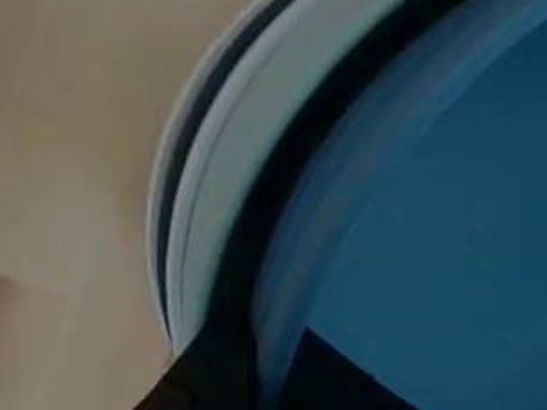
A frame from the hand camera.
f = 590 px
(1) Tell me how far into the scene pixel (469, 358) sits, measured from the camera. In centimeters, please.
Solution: Around 14.1 centimeters.
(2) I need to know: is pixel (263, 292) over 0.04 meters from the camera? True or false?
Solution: true
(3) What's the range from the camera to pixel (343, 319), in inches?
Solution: Approximately 4.9 inches.
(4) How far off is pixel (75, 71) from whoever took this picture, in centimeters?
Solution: Somewhere near 19.7 centimeters.
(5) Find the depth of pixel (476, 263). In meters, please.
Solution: Estimated at 0.136 meters.
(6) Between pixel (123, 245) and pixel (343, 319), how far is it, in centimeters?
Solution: Best guess: 11.8 centimeters.
